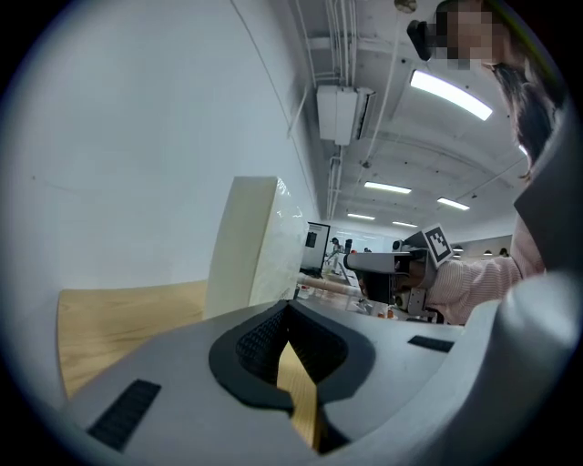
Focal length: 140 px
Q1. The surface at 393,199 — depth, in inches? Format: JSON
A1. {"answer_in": 131.8}

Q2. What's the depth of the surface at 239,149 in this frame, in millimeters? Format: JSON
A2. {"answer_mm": 635}

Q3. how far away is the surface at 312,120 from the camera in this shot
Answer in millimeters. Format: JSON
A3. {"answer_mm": 1606}

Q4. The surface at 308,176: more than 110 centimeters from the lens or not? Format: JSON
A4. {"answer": true}

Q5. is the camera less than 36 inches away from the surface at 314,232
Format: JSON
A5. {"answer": false}

